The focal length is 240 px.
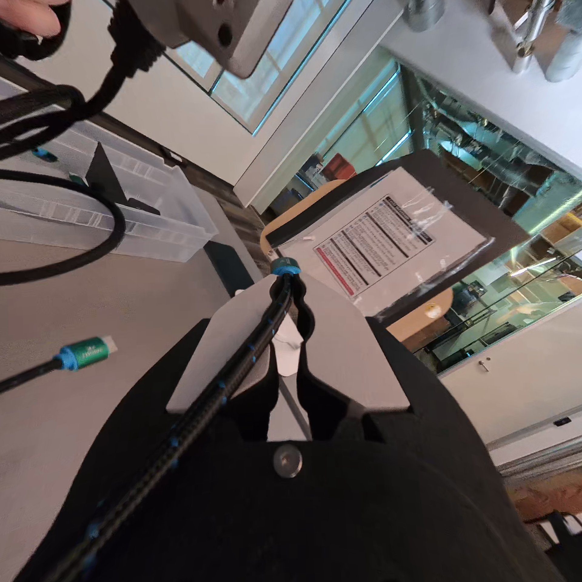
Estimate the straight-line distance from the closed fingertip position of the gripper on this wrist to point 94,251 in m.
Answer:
0.31

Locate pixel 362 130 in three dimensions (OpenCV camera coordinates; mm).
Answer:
(1246, -2784, 4227)

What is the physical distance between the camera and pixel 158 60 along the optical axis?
2.15 meters

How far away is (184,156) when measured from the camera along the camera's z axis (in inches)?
114.08

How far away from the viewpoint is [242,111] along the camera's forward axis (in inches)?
114.69

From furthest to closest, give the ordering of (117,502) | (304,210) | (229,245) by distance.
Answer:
(229,245), (304,210), (117,502)

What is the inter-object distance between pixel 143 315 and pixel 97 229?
0.13 m

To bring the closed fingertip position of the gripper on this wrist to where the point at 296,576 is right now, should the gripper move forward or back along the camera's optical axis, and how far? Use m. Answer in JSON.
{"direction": "back", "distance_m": 0.108}

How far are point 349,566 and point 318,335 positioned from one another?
56 mm

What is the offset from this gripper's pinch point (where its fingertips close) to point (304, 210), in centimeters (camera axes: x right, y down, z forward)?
(2.9, -16.3, 37.4)

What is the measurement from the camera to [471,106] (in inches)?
91.96

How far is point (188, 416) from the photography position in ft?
0.20

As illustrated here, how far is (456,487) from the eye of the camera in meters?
0.05

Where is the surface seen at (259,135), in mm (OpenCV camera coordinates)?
(-415, -2029, 3195)

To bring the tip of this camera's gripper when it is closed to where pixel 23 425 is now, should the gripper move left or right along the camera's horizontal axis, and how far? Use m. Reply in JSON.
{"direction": "left", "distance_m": 0.229}

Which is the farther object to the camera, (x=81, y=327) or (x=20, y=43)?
(x=81, y=327)

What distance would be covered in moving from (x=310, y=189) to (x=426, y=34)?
203.4 centimetres

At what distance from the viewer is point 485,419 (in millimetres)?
3192

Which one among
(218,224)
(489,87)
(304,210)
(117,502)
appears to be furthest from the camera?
(489,87)

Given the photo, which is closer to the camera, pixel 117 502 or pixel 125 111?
pixel 117 502

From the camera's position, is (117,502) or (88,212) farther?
(88,212)

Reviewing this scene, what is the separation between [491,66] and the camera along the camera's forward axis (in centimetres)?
219.3

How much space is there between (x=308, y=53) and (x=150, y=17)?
147.76 inches

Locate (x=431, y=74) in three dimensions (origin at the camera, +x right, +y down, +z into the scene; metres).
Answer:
(1.406, -2.163, 2.439)

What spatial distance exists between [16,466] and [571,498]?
3.17 metres

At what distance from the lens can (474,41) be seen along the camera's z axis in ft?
7.44

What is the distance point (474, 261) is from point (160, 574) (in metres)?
0.49
